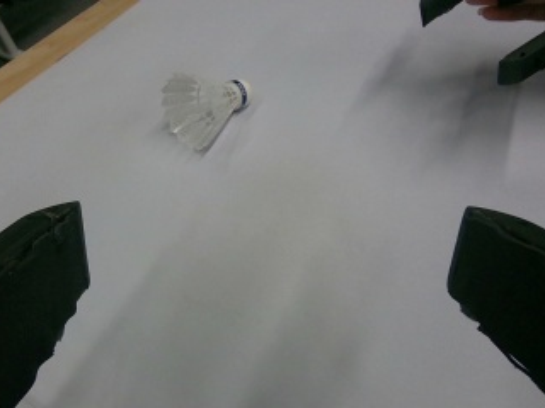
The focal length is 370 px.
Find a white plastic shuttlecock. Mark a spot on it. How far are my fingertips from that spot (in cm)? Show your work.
Where the fingertips would meet: at (265, 228), depth ~ 11.4 cm
White plastic shuttlecock: at (201, 104), depth ~ 31.6 cm
Ahead = object depth - fingertip depth = 31.6 - 11.4 = 20.2 cm
Right of the fingertips ~ -3.7 cm
Down from the fingertips ~ -9.3 cm
Distance = sqrt(ahead**2 + right**2 + down**2) = sqrt(20.2**2 + (-3.7)**2 + (-9.3)**2) = 22.5 cm
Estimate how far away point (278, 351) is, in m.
0.215
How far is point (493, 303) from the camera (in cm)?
7.6
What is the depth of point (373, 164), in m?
0.297
